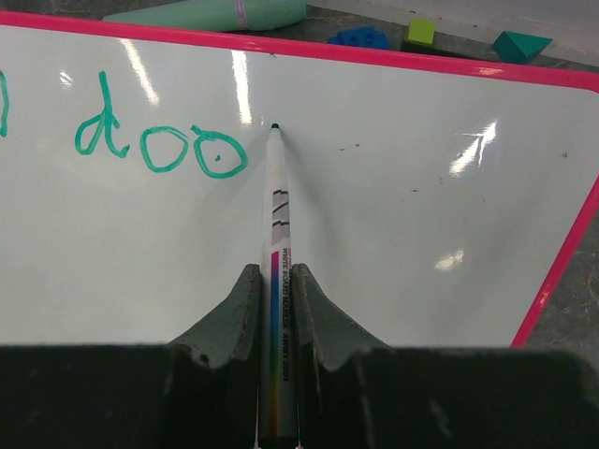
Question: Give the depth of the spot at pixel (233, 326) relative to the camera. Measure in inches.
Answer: 3.5 inches.

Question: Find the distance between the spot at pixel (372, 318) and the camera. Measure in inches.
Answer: 8.9 inches.

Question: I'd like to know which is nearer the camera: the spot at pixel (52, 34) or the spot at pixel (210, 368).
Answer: The spot at pixel (210, 368).

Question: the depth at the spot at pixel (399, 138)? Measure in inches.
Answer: 7.0 inches.

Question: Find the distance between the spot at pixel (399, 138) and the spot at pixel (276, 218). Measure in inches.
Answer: 2.8 inches.

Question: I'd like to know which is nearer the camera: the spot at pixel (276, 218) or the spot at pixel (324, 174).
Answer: The spot at pixel (276, 218).

